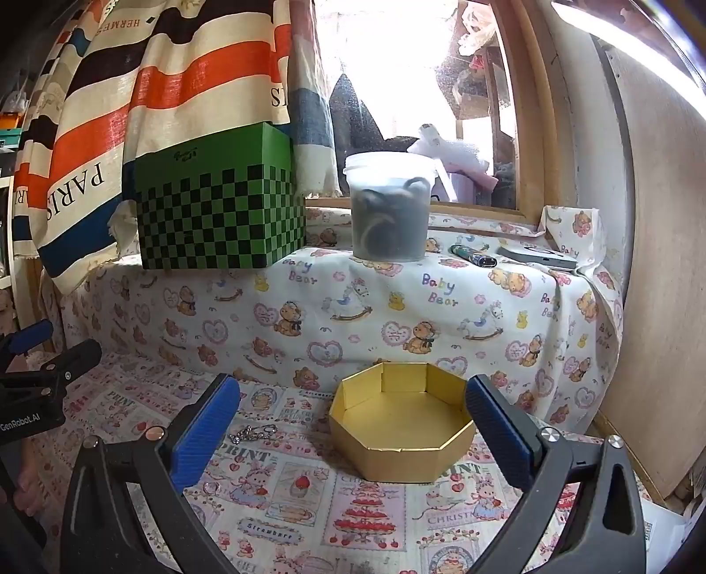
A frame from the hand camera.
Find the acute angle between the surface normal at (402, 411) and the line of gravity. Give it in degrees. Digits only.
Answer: 4
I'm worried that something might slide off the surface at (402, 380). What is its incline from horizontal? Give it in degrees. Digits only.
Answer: 89
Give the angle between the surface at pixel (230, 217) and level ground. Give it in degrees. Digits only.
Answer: 86
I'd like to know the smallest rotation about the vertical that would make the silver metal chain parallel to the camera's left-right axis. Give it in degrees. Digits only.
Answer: 21
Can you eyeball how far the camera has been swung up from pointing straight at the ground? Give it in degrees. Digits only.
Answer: 75
